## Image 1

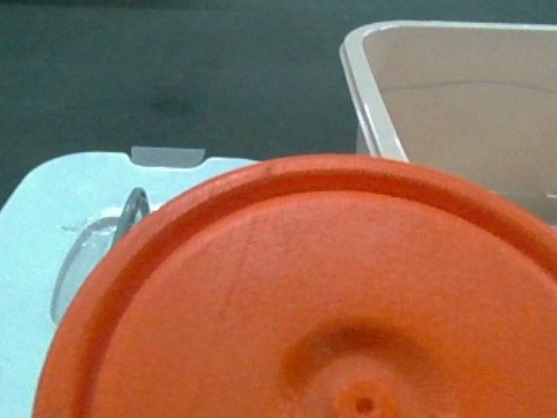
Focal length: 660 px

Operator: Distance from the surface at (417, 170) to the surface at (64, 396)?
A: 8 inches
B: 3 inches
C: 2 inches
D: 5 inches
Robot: C
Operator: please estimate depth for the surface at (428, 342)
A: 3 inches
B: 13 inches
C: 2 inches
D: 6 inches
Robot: A
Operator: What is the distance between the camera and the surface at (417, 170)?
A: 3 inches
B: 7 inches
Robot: A
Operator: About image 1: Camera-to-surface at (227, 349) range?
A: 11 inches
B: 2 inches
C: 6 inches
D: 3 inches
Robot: D
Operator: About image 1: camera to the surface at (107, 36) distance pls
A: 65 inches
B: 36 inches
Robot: B
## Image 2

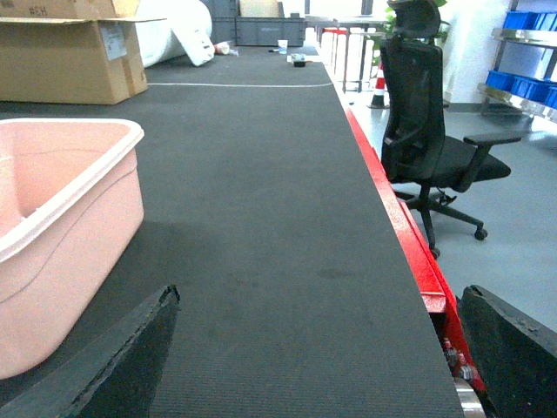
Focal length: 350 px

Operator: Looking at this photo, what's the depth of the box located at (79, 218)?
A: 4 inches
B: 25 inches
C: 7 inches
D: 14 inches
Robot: D
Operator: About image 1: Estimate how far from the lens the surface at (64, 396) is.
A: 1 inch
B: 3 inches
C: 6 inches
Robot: B
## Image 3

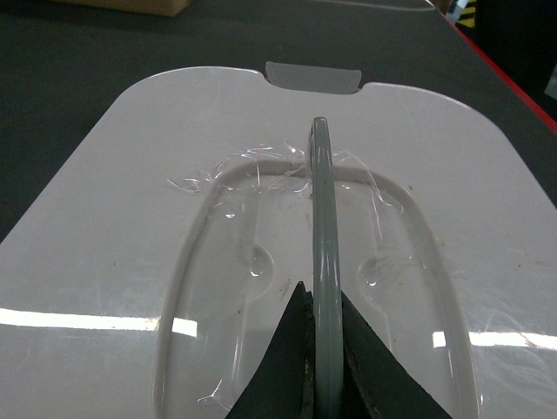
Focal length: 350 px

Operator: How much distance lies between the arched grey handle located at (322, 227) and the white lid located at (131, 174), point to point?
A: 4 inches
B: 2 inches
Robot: A
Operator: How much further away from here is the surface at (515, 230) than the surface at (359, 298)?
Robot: 1 inch
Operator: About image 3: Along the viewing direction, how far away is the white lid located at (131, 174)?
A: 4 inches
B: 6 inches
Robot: B
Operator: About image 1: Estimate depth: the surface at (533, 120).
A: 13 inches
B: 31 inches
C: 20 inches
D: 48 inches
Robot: C
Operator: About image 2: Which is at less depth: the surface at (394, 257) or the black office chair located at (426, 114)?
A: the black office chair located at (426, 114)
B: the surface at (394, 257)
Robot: B
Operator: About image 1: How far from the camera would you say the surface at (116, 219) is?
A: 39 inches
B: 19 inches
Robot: B
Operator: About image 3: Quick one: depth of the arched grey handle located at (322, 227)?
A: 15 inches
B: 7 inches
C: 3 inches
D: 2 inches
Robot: C
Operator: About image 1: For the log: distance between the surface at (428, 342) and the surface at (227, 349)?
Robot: 1 inch
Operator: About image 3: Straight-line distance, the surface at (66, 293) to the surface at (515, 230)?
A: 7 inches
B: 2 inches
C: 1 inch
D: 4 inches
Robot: A
